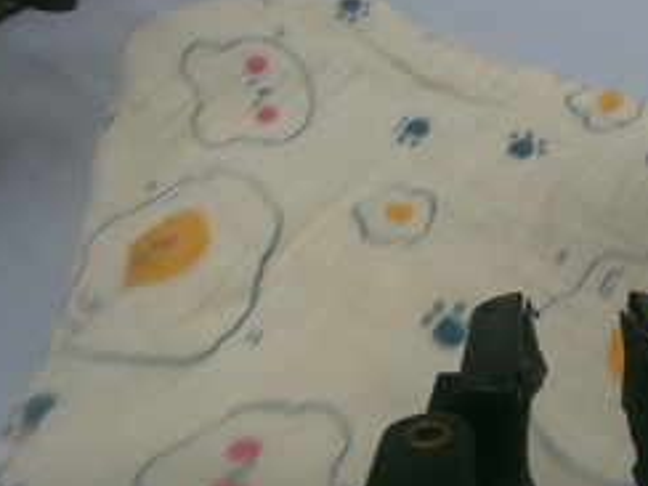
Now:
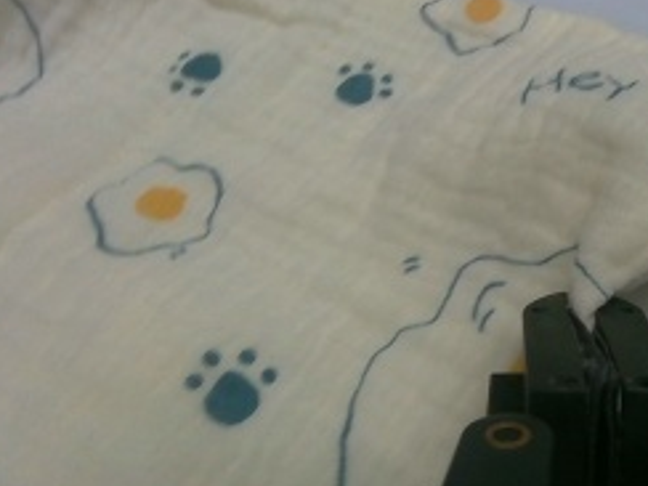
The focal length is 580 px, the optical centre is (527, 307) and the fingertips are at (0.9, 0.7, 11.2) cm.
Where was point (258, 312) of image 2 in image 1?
[464, 281]
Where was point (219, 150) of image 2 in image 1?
[431, 181]
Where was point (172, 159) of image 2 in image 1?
[403, 185]
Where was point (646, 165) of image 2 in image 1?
out of view
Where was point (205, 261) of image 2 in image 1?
[429, 249]
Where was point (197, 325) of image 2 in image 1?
[427, 288]
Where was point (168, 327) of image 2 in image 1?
[410, 288]
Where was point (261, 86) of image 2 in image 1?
[457, 142]
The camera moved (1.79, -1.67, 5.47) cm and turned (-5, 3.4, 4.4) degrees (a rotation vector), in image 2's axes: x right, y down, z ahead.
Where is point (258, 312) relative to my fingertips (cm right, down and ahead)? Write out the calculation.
Same point in image 1: (464, 281)
Lens distortion: small
Without the rotation = (464, 281) rotated by (5, -3.4, -4.4) degrees = (425, 236)
Shift in x = 425 − 258 = 167 px
Pixels from centre = 425 − 527 = -102 px
Depth = (focal length × move right − pixels from centre × move ahead) ÷ shift = (580 × 1.79 − (-102) × 5.47) ÷ 167 = (1038.2 − (-557.94)) ÷ 167 = 1596.14 ÷ 167 = 9.6 cm
Right of the camera = (x − centre x) × depth ÷ focal length = (258 − 527) × 9.6 ÷ 580 = -4.5 cm
Down from the camera = (y − centre y) × depth ÷ focal length = (312 − 307) × 9.6 ÷ 580 = 0.1 cm
Offset = (right, down, depth) − fingertips = (-4.5, 0.1, 9.6) − (0.9, 0.7, 11.2) = (-5.4, -0.6, -1.6) cm
Between the fingers? no
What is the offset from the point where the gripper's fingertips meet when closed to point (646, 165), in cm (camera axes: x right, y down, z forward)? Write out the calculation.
Same point in image 1: out of view, so can't triangulate
Depth ≈ 9.9 cm
Right of the camera = (x − centre x) × depth ÷ focal length = (646 − 527) × 9.9 ÷ 580 = 2.0 cm
Down from the camera = (y − centre y) × depth ÷ focal length = (165 − 307) × 9.9 ÷ 580 = -2.4 cm
Offset = (right, down, depth) − fingertips = (2.0, -2.4, 9.9) − (0.9, 0.7, 11.2) = (1.1, -3.1, -1.3) cm
Between the fingers? no
